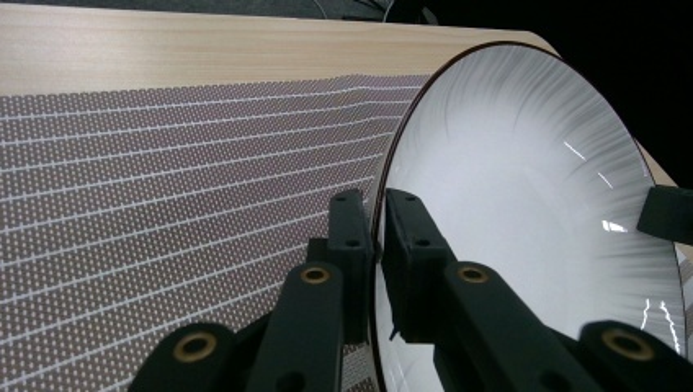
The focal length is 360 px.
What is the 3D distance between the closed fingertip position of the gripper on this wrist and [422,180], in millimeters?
55

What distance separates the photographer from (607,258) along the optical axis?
0.634 ft

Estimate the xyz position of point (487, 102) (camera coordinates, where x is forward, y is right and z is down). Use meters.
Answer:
(0.170, 0.068, -0.045)

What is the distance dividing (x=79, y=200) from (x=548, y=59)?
218mm

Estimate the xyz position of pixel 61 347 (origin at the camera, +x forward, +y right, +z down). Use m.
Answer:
(0.117, -0.095, 0.050)

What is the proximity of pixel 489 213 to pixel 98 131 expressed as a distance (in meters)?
0.190

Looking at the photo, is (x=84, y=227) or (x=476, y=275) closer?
(x=476, y=275)

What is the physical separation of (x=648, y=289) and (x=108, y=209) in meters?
0.266

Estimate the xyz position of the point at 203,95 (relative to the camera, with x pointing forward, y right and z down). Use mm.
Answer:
(191, -77, -55)

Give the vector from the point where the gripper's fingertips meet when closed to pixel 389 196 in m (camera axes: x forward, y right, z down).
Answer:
(-0.015, 0.002, -0.007)

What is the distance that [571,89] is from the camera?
180 mm

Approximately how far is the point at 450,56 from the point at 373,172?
17.0 cm

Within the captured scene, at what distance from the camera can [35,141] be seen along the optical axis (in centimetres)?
14.7

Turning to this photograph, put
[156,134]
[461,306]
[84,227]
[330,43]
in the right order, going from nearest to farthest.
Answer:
[461,306] < [84,227] < [156,134] < [330,43]

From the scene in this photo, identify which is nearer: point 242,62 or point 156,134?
point 156,134

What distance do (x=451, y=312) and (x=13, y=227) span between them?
0.508 ft

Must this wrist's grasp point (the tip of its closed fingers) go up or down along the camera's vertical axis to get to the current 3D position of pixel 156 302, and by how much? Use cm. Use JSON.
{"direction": "down", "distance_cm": 3.3}

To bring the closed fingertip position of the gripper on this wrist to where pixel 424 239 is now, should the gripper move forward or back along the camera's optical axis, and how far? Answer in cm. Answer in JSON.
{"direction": "back", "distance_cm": 3.6}

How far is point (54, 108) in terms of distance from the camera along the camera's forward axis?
15.7 cm

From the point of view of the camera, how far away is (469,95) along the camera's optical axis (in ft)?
0.539

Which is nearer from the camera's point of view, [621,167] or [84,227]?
[84,227]

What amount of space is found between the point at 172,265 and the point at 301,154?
8.6 centimetres

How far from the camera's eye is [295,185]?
0.183 meters

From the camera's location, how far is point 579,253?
0.195 m

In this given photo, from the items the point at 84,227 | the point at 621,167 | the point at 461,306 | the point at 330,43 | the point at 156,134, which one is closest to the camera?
the point at 461,306

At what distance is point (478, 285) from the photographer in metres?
0.065

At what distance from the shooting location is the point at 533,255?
7.45 inches
